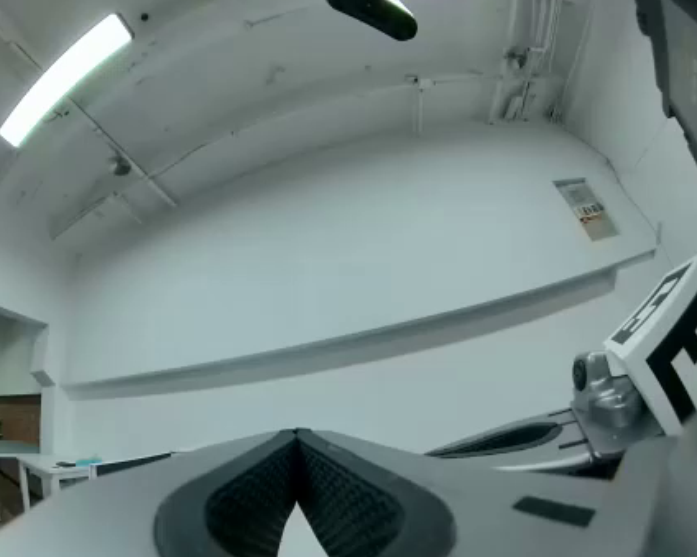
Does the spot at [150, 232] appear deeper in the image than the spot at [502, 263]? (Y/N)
Y

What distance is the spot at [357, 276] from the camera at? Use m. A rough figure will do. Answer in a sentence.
The camera depth at the spot at [357, 276] is 1.4 m.

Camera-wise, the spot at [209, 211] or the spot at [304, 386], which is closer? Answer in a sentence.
Of the spot at [209, 211] and the spot at [304, 386], nearest the camera position is the spot at [304, 386].

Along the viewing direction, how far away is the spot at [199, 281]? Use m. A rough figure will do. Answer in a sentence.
The spot at [199, 281] appears at a camera distance of 1.5 m.

